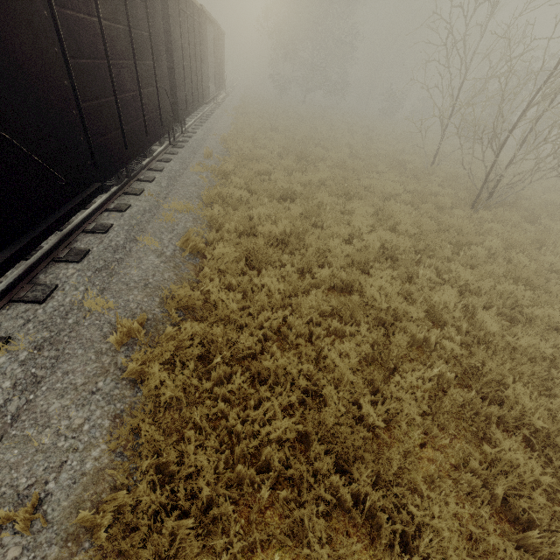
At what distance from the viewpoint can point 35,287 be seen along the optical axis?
13.6ft

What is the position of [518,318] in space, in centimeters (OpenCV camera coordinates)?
(481, 77, 565)

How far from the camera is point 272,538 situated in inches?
107

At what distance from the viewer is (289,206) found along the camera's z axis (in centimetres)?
883

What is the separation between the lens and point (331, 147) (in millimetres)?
16078

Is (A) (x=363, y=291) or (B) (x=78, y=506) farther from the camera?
(A) (x=363, y=291)

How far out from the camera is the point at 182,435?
11.1 ft

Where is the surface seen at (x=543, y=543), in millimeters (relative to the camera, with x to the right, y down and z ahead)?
(2521, 2521, 2676)

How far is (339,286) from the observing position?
5.90 metres

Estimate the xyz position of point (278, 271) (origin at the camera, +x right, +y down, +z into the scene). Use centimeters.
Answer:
(-3, -17, 589)

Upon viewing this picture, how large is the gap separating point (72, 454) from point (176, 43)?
431 inches

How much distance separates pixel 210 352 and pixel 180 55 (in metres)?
10.2

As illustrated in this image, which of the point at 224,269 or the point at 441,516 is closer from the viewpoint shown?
the point at 441,516

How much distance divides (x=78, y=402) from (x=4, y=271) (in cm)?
154

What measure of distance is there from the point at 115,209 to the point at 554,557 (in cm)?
848

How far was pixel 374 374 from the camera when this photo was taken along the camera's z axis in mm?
4266

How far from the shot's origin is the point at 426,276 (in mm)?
6242

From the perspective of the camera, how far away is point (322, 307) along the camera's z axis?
5066 mm

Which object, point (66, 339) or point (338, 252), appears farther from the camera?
point (338, 252)

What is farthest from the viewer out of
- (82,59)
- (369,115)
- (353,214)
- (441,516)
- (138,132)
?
(369,115)

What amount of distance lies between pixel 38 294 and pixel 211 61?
26.4 meters

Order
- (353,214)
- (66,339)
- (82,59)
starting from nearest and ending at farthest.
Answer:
(66,339)
(82,59)
(353,214)
